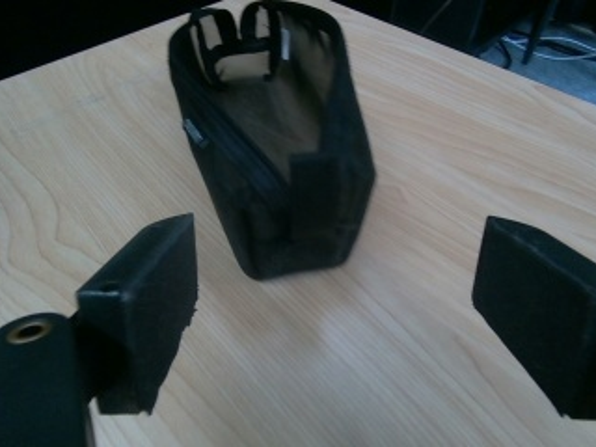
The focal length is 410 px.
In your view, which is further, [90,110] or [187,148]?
[90,110]

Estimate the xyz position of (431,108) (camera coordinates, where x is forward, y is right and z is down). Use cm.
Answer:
(31.1, 10.2, -8.8)

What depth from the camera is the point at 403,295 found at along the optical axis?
204mm

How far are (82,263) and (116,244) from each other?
0.063 ft

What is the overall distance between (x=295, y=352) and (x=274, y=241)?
52 millimetres

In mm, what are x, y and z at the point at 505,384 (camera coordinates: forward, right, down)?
(176, 90, 70)

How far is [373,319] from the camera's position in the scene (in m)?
0.20

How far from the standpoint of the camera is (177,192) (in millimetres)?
251

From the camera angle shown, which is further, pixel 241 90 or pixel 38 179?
pixel 241 90

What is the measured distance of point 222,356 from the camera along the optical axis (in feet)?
0.60

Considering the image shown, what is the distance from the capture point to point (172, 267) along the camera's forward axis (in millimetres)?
84

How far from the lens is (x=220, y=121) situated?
0.587 ft

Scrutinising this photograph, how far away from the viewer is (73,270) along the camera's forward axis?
0.21 meters

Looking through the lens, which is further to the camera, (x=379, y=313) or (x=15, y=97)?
(x=15, y=97)

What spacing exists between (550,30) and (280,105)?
176.7 cm

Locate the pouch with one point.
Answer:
[284,140]

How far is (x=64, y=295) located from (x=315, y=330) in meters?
0.13

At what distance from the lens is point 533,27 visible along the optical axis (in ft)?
4.59
